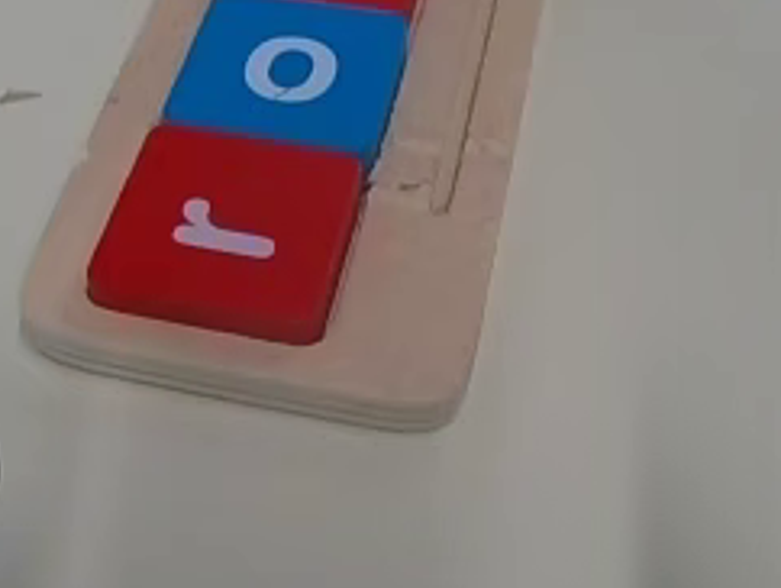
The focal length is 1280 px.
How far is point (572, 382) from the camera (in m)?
0.173
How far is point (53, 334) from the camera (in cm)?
17.1
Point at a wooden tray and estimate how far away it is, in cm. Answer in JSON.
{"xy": [395, 360], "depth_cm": 16.8}
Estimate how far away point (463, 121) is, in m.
0.193
